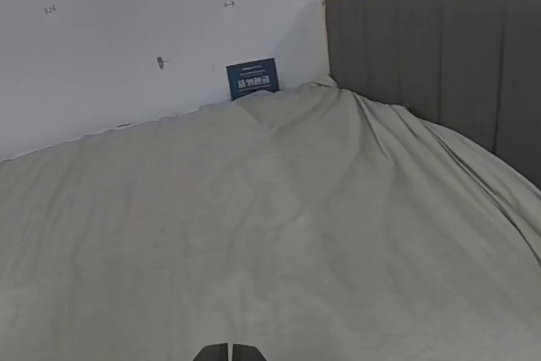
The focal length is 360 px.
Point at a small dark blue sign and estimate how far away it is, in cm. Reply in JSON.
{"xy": [247, 77], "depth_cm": 123.2}
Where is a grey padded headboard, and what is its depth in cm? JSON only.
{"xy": [526, 60], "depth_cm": 36.9}
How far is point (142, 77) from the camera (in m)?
1.175
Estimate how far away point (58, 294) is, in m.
0.445
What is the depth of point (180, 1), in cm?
108.4
